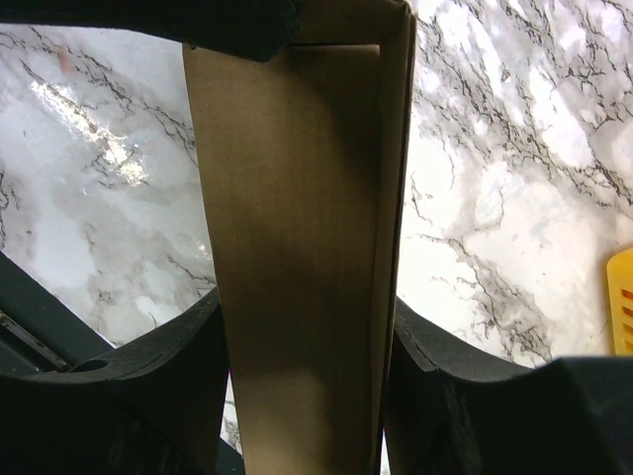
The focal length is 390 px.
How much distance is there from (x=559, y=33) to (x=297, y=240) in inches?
8.55

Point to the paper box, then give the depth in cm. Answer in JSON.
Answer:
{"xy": [298, 198], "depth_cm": 10.7}

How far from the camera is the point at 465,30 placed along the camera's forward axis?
0.211 m

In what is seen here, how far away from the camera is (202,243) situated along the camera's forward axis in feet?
0.709

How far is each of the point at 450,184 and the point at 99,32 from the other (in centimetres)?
20.1

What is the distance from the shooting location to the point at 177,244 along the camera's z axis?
21.4 cm

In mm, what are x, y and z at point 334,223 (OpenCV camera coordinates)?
(4, -5, 109)

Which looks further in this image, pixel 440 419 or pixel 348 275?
pixel 348 275

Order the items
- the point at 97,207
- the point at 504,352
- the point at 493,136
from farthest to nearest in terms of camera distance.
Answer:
1. the point at 504,352
2. the point at 493,136
3. the point at 97,207

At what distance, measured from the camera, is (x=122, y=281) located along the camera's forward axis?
0.700 feet

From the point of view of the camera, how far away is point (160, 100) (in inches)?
7.60

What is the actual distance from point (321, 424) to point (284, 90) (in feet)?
0.350

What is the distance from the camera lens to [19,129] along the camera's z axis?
18.5cm

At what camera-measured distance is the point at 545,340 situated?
280 millimetres

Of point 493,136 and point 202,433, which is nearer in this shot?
point 202,433

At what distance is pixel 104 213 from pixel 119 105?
0.056 meters

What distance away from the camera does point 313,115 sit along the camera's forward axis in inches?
3.89

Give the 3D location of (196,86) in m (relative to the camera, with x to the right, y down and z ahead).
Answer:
(-0.031, -0.038, 0.097)
